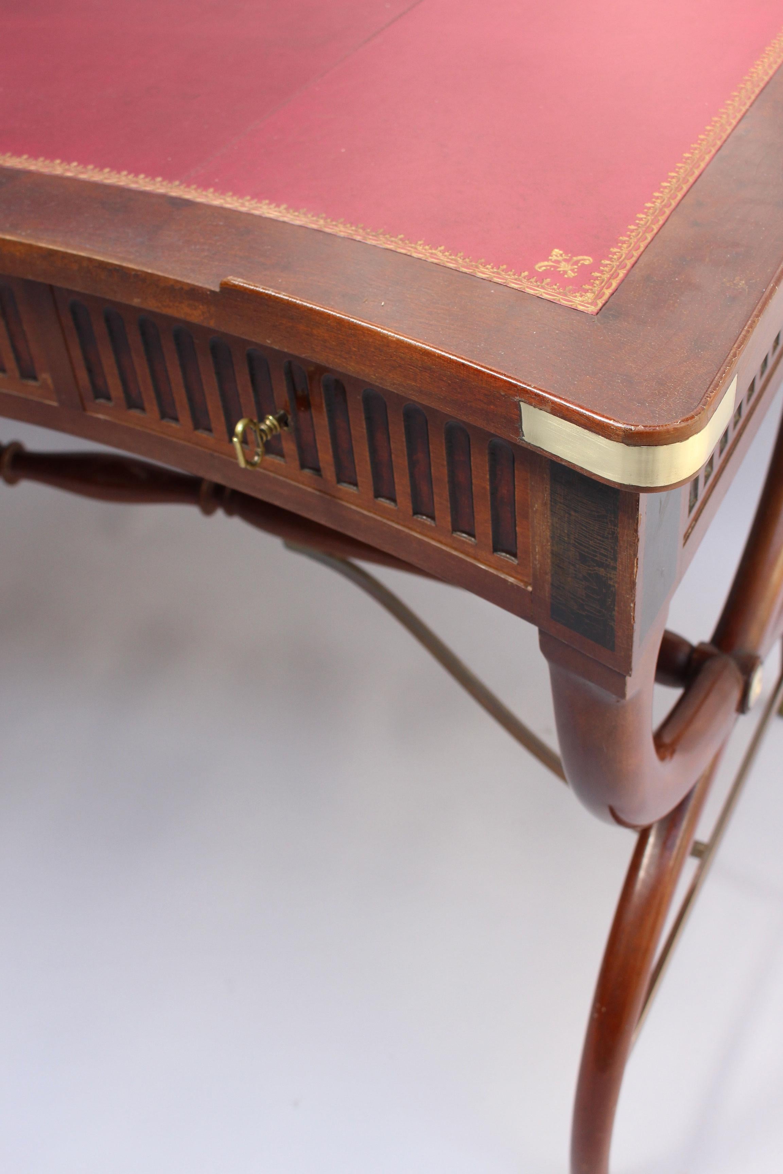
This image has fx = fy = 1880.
Tell me the distance between the camera and the surface at 81,346. -> 44.8 in
Depth reading at the surface at 103,195? -> 42.1 in
Estimate the camera's range to the surface at 141,35. -> 49.6 in
distance from camera to the dark vertical inlay at 583,553? -> 37.9 in
how far is the brass hardware at 626,455 from the dark vertical inlay at 583,553 in real life -> 3.8 in
Please tell me the depth of the brass hardware at 626,455 as seen from the camera. -> 34.5 in
How far back from the lens is the surface at 549,252? -> 38.7 in
Give an estimate of the distance between the surface at 549,252 and the surface at 141,35. -> 16.6 in
